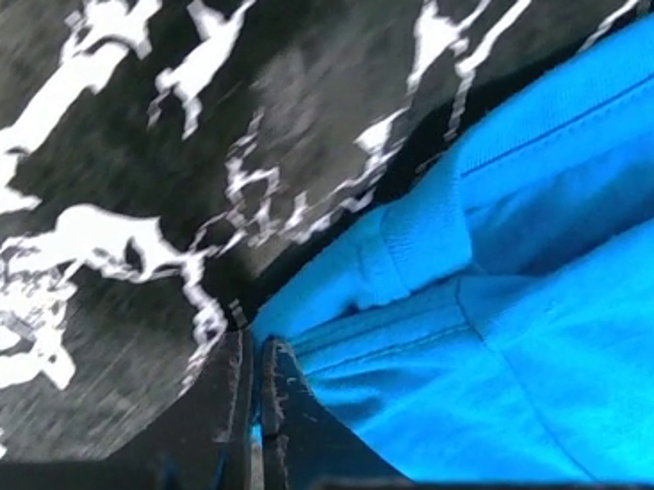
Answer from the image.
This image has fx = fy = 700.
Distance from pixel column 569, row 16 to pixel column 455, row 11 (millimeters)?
23 millimeters
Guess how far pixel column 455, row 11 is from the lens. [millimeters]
129 millimeters
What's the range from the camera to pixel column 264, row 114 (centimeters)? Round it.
13 centimeters
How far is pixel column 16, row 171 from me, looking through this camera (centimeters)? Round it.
12 centimeters
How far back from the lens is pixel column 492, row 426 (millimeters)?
188 millimeters
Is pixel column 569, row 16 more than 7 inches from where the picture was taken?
No
